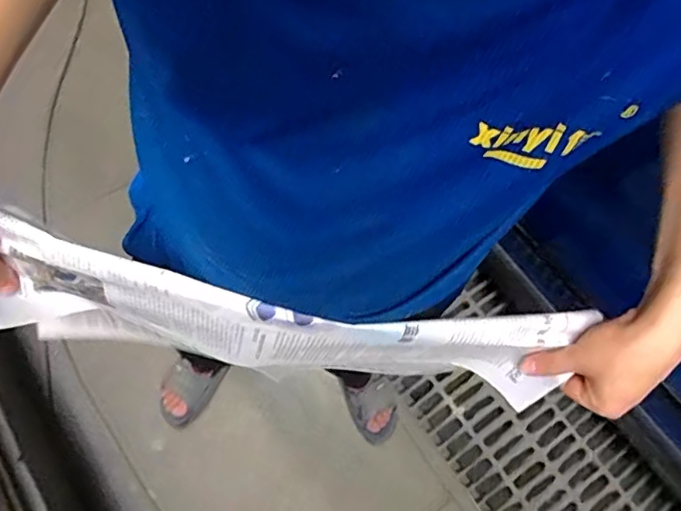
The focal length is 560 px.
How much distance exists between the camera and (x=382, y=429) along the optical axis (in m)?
1.34

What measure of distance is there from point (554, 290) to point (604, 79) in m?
0.68

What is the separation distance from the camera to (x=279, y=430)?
1.37 metres

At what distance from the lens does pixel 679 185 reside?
442mm

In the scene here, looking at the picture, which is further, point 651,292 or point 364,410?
point 364,410

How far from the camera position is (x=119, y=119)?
4.859 feet

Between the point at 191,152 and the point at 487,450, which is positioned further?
the point at 487,450

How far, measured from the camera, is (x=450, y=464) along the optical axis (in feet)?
4.45

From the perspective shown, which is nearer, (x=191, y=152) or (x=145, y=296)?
(x=191, y=152)

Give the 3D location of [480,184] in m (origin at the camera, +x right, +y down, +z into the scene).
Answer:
(0.078, -0.040, 0.316)

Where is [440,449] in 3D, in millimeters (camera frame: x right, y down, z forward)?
(243, 471, 1368)

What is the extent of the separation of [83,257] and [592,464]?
135.0cm

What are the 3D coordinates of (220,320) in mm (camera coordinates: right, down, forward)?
(-96, 52, 445)

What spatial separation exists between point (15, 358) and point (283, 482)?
68.6 cm

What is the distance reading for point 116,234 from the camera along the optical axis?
60.17 inches

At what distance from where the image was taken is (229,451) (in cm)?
133.7

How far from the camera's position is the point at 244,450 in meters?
1.34

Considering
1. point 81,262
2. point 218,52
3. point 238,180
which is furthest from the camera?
point 81,262

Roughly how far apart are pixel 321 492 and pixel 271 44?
4.107ft

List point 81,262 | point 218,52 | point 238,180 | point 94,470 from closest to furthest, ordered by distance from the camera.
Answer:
1. point 218,52
2. point 238,180
3. point 81,262
4. point 94,470

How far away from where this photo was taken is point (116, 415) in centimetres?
132.5

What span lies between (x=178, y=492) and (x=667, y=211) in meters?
1.21

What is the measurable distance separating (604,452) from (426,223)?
51.43 inches
